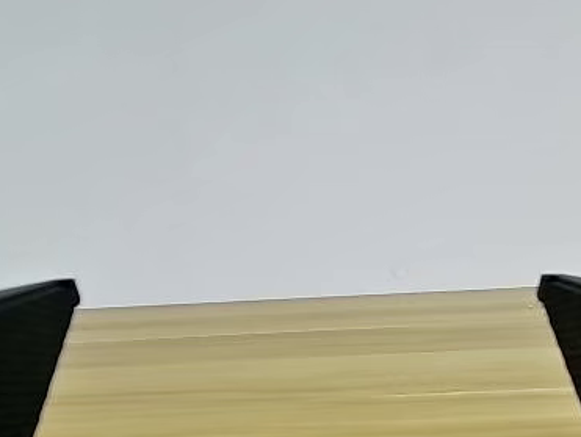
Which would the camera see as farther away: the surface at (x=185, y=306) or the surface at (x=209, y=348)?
I'd go with the surface at (x=185, y=306).

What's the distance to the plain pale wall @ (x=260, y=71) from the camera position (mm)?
The depth is 648 mm.

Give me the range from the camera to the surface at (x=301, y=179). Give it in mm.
The camera is 670 mm from the surface at (x=301, y=179).

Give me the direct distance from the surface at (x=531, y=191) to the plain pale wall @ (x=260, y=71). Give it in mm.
The distance is about 411 mm.

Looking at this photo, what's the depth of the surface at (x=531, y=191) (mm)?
The camera is 690 mm from the surface at (x=531, y=191).

